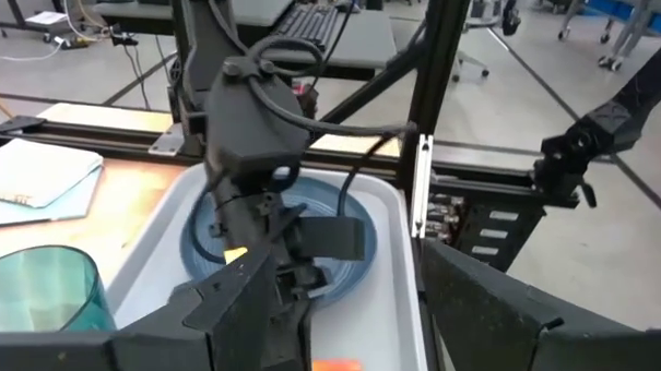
1. In this image, how far are the gripper's fingertips from the tray near (365, 328)?
approx 30 cm
